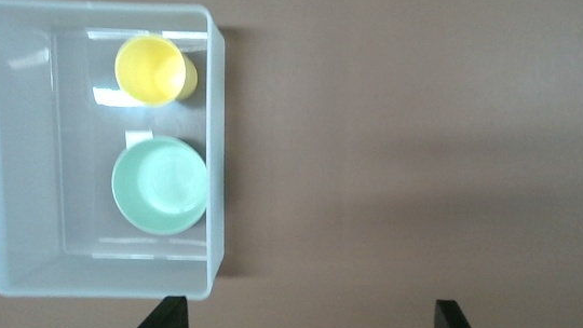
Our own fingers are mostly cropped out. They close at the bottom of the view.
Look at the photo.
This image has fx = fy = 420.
Lining up the fingers on the bowl at (160, 185) means moving them 22.7 centimeters left and 0.1 centimeters up.
In the gripper's forward direction, the gap from the tips to the bowl at (160, 185) measures 38.8 centimeters.
The approach-axis offset between the TCP and the bin at (98, 282) is 32.0 centimeters.
I need to move sideways to line up with the bin at (98, 282), and the move is 27.6 centimeters left.
